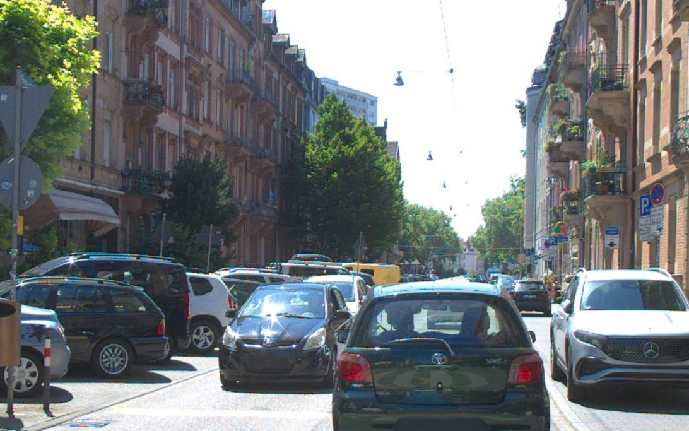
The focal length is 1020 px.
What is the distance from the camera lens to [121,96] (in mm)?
41831

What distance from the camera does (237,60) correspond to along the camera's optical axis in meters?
61.8

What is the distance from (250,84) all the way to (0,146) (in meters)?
35.8

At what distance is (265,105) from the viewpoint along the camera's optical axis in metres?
69.6

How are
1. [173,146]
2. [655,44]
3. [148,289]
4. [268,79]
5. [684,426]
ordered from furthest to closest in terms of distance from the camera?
1. [268,79]
2. [173,146]
3. [655,44]
4. [148,289]
5. [684,426]

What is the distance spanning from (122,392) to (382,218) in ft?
194

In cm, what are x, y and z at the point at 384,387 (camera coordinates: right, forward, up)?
(28, 725, -117)

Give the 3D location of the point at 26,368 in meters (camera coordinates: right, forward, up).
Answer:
(-3.63, 11.36, -1.66)

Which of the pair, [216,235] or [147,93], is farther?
[147,93]

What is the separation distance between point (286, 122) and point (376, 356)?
69.9 m

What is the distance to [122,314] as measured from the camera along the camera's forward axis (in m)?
15.6

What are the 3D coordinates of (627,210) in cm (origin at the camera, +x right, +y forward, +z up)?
(991, 3657, 14)

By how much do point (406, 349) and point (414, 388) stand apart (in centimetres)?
27

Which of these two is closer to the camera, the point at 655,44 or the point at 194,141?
the point at 655,44

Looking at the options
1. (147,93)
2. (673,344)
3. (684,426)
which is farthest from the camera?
(147,93)

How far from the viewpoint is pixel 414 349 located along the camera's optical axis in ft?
24.0

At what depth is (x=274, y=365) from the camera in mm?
14595

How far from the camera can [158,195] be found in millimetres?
44765

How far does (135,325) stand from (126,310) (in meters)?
0.26

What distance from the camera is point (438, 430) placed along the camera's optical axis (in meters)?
7.18

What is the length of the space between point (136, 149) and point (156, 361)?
2912 centimetres

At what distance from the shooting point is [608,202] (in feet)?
121
